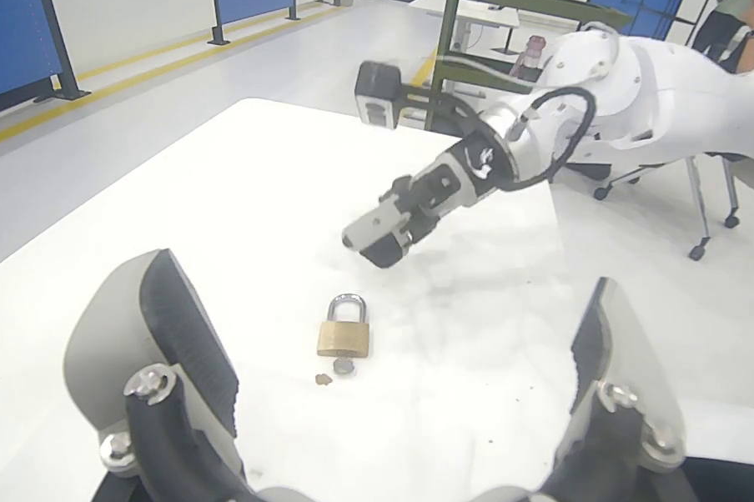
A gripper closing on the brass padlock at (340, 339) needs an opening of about 4.2 centimeters.
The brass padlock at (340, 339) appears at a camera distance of 35.4 centimeters.
